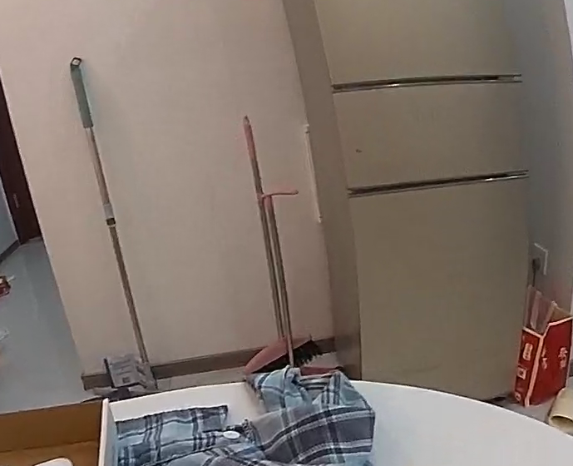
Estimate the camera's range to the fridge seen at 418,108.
Around 119.3 cm.
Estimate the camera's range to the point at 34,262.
Around 352.3 cm.
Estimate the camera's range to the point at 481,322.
Around 138.4 cm.
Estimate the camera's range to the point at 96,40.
Around 149.2 cm.
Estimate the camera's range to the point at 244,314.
Around 178.5 cm.
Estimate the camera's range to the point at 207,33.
Around 153.8 cm.
